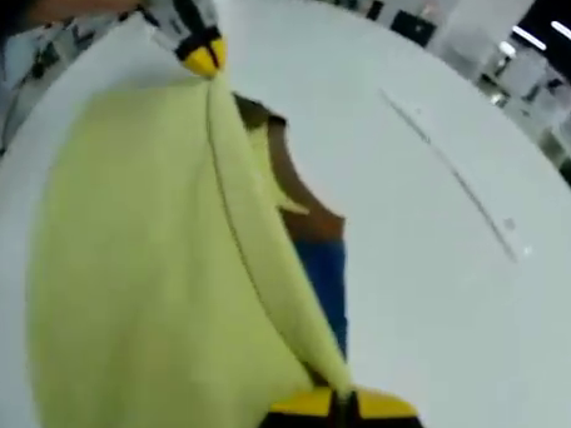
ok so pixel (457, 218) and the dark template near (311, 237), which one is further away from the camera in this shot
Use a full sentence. Of the pair pixel (457, 218) and the dark template near (311, 237), the one farther out is pixel (457, 218).
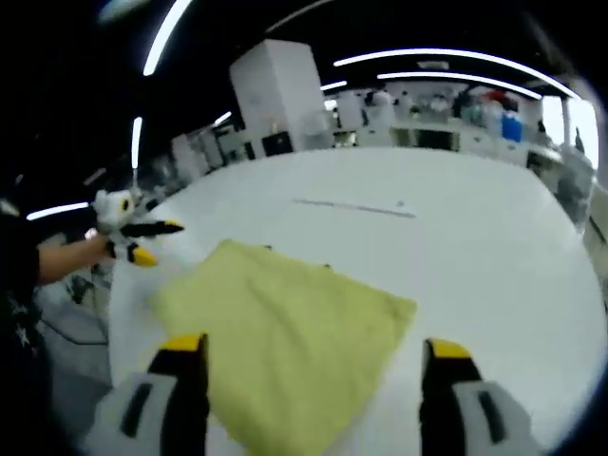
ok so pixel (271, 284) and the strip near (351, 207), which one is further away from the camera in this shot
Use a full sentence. Of the pair pixel (271, 284) and the strip near (351, 207), the one farther out is the strip near (351, 207).
